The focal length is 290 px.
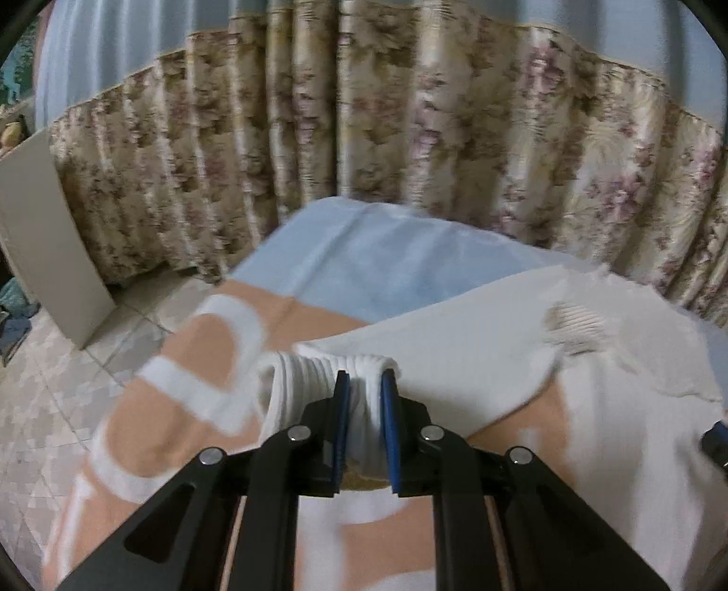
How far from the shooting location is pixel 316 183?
0.628 m

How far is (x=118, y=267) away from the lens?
39.96 inches

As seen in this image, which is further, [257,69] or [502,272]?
[257,69]

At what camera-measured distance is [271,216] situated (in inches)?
28.52

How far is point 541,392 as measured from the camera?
21.1cm

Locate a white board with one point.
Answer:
(38, 238)

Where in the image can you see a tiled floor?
(28, 416)

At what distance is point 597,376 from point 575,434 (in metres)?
0.075

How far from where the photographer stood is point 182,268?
1.135 metres

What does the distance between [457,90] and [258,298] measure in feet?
1.562

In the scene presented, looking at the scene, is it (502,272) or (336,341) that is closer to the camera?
(336,341)

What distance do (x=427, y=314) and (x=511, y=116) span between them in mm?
498

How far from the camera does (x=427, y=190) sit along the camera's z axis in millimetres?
536

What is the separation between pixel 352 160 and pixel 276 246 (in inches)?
13.61

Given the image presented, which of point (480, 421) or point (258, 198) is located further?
point (258, 198)

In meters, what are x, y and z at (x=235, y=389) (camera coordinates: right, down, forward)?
(-0.100, 0.073, 0.203)

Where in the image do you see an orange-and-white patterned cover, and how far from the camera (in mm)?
(175,416), 174 mm

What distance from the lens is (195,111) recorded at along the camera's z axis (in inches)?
21.31

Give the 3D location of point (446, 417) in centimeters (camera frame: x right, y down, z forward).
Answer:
(6.1, 9.0, 19.5)

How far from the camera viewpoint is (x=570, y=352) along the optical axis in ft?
0.730
